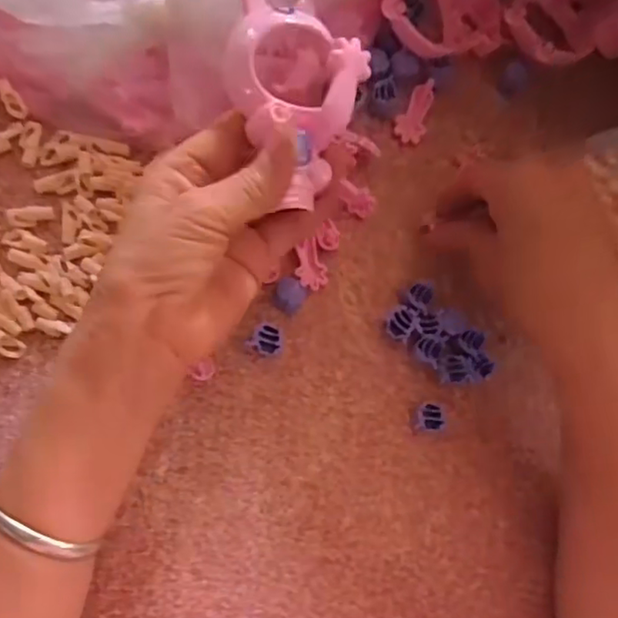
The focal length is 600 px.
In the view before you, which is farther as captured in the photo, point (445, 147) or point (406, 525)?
point (445, 147)

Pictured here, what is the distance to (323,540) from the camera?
329mm

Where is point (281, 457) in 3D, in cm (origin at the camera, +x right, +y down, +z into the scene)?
(-1.7, 8.9, 33.8)

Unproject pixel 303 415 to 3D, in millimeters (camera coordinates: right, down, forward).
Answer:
(-4, 66, 349)

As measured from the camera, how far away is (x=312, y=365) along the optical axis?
14.09 inches

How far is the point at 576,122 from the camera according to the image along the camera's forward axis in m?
0.47

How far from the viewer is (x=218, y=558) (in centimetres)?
31.7

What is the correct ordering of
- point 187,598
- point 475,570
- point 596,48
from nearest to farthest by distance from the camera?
point 187,598, point 475,570, point 596,48

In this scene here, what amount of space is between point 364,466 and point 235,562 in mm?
95

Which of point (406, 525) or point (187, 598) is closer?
point (187, 598)

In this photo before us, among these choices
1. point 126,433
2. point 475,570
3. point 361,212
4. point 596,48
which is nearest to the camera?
point 126,433

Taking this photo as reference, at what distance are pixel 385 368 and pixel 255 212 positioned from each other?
139 millimetres

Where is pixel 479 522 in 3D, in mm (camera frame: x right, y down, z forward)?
(104, 133, 352)

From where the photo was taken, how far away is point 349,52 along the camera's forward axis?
29.9 cm

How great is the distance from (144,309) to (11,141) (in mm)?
180

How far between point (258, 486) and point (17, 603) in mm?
139

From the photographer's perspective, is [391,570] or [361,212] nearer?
[391,570]

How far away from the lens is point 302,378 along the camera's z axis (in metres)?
0.35

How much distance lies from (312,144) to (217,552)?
22.0cm

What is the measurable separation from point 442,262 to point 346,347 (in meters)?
0.08

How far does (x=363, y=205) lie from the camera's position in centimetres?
38.8

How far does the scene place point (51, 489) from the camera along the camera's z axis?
24.6cm

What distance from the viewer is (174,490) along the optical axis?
0.32m
